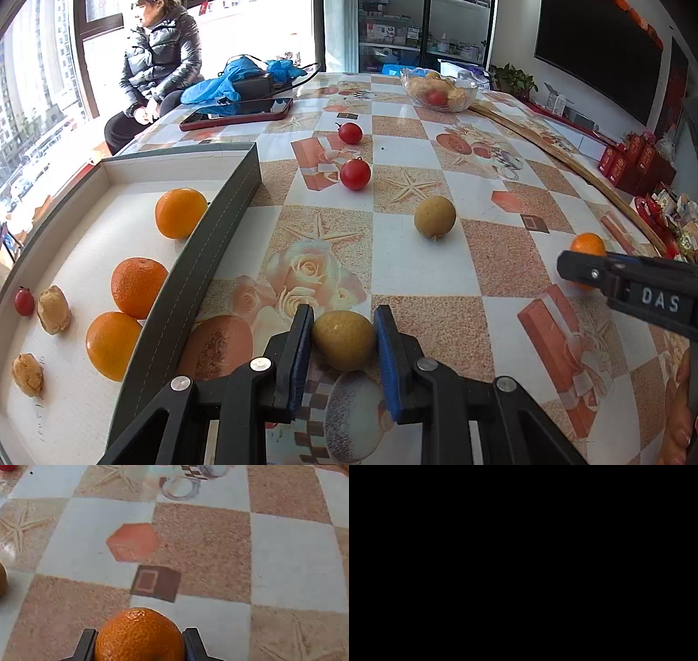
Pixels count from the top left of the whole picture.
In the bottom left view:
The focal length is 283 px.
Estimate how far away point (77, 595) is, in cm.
15.4
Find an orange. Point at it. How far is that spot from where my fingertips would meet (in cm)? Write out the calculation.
Where the fingertips would meet: at (142, 641), depth ≈ 12.9 cm
Orange: at (140, 653), depth ≈ 9.2 cm
Forward = object depth - fingertip depth = 9.2 - 12.9 = -3.7 cm
Right of the fingertips ≈ -0.1 cm
Down from the fingertips ≈ -0.6 cm
Distance = √(forward² + right² + down²) = √((-3.7)² + (-0.1)² + (-0.6)²) = 3.7 cm
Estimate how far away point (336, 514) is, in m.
0.163
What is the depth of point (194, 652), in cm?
9.4
